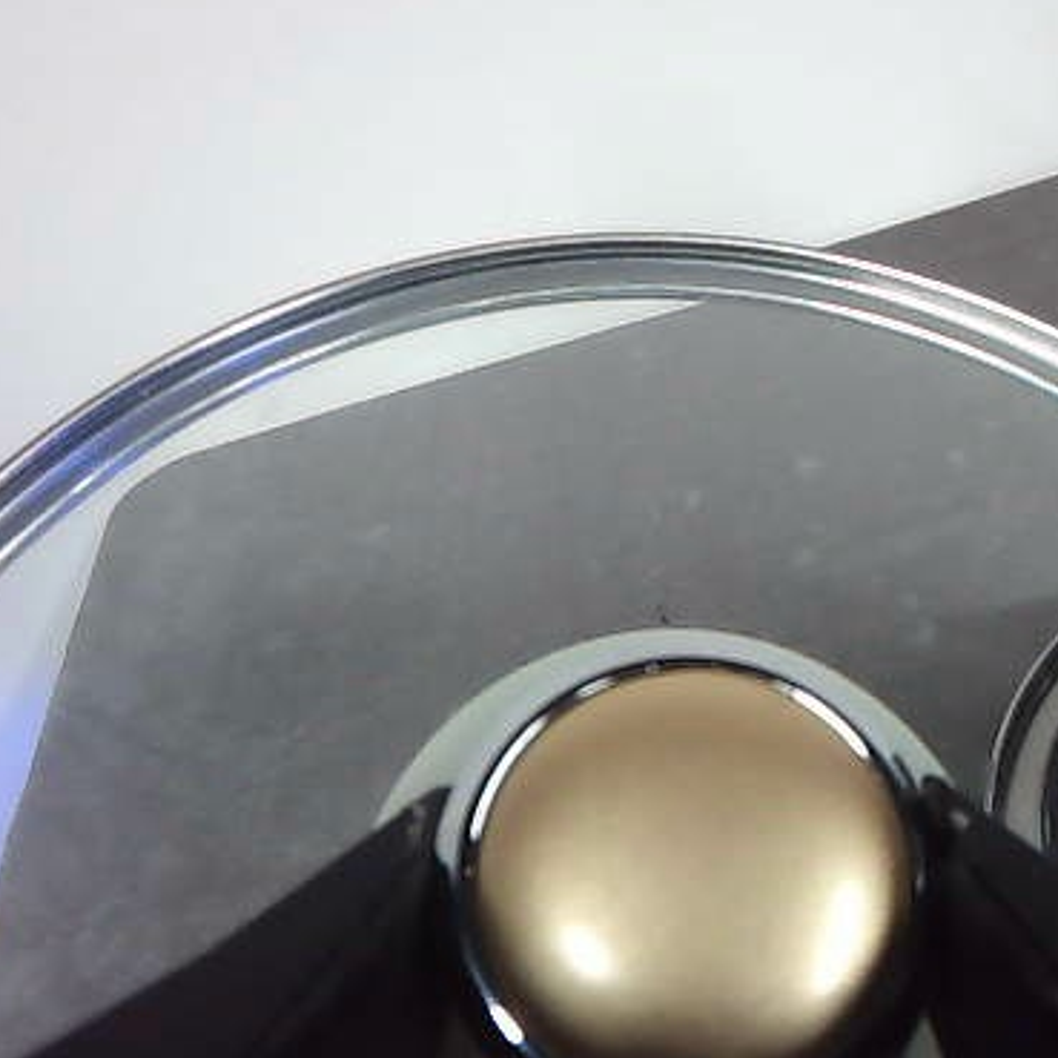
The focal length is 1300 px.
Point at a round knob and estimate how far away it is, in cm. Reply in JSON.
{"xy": [695, 873], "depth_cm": 10.5}
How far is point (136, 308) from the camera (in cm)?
80.4
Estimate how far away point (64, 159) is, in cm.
73.8
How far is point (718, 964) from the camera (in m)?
0.102
